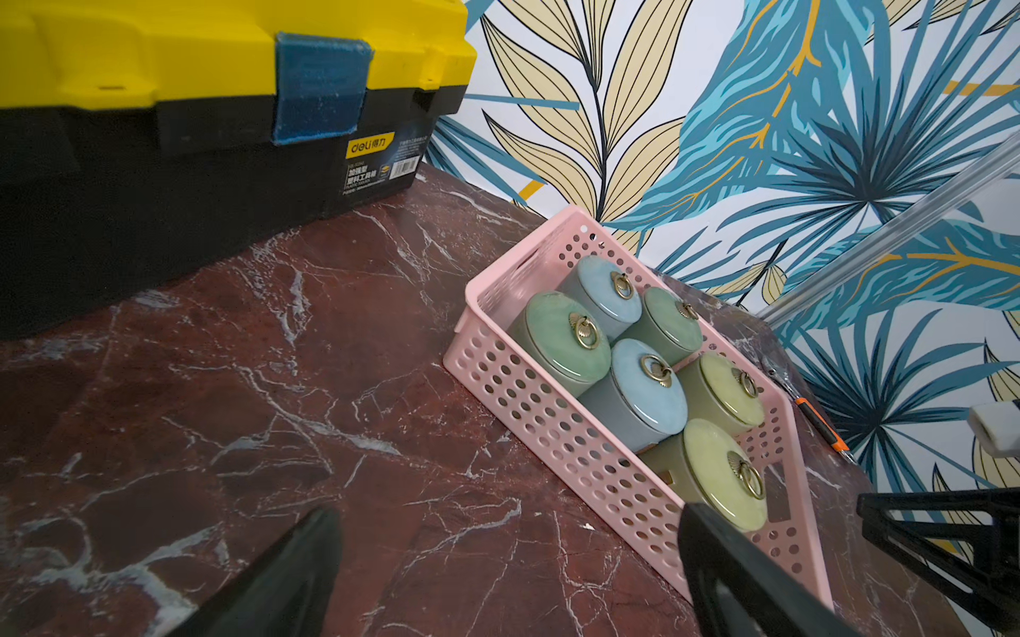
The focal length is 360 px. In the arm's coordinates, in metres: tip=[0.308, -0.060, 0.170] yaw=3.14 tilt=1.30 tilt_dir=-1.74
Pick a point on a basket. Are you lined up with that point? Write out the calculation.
Basket: at (551, 436)
Where the gripper would land, going straight down: (359, 608)
Error right in the picture ≈ 0.108 m
Error up in the picture ≈ 0.102 m
Picture right, in the arm's axes = (cos(yaw), sin(yaw)) = (cos(3.14), sin(3.14)) = (-1.000, 0.002)
Picture up, in the arm's axes = (-sin(yaw), cos(yaw)) = (-0.002, -1.000)
Move = error right × picture right + error up × picture up = 0.108 × (-1.000, 0.002) + 0.102 × (-0.002, -1.000) = (-0.108, -0.102) m
Goal = tip + move = (0.308, -0.060) + (-0.108, -0.102) = (0.200, -0.162) m
Length of the move = √((-0.108)² + (-0.102)²) = 0.149 m
Lined up (within 0.02 m)? 0.149 ≥ 0.02, so no
